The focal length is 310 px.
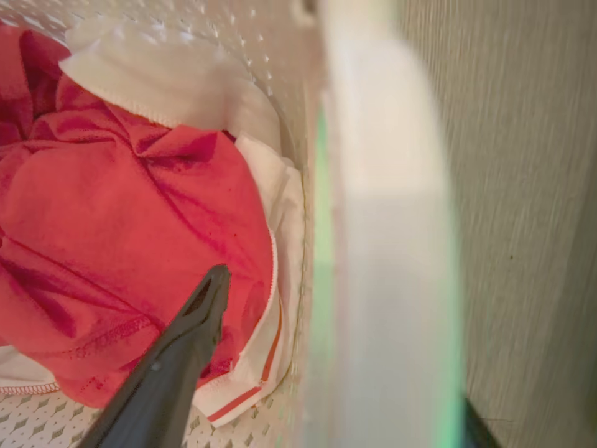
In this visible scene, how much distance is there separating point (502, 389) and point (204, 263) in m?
0.20

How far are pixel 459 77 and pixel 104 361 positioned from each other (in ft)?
0.80

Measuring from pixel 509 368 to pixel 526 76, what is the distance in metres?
0.17

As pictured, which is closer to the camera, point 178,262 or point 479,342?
point 178,262

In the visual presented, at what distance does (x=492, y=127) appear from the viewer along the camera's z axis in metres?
0.17

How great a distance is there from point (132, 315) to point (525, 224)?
8.80 inches

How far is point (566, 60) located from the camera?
0.16 metres

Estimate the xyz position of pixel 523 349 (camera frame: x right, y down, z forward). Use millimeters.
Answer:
(137, 77, 189)

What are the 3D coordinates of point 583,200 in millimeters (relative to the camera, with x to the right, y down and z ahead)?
(157, -13, 171)

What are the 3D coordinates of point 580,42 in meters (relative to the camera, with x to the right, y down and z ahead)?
(0.149, -0.096, 0.159)

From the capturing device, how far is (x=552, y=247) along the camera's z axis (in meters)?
0.18

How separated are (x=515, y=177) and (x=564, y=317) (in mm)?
90

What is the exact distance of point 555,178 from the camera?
0.562ft

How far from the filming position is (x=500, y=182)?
0.18 m

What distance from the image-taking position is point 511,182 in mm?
175

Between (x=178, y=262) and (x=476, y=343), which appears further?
(x=476, y=343)

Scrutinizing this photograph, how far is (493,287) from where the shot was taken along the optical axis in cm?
18.5

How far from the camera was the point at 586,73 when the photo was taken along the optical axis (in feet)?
0.54

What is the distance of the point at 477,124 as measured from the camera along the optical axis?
173 millimetres

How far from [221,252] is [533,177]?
0.17 metres
